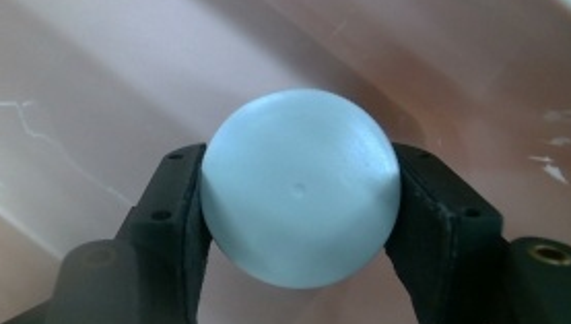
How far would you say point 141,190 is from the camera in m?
0.190

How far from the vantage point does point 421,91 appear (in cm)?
18.6

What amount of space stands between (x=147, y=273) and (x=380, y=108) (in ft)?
0.451

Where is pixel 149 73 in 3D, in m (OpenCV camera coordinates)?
(-0.057, -0.037, 0.184)

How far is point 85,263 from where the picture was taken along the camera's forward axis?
0.066 m

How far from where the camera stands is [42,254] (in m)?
0.191

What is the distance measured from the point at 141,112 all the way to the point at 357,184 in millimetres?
129

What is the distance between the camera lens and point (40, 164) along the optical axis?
0.616 ft

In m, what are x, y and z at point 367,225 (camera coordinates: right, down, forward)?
(0.015, 0.012, 0.085)

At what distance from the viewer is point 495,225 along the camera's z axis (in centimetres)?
7.3

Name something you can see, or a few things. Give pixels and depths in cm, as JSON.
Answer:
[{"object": "smooth pale-blue ball", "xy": [297, 203], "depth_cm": 8.3}]

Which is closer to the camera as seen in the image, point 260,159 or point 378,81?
point 260,159

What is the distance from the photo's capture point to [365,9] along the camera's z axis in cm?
18.1

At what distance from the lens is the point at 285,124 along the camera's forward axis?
8.3 centimetres

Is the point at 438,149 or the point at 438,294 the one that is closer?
the point at 438,294

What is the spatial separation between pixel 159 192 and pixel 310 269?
31 millimetres

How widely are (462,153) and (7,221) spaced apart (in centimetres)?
19.8
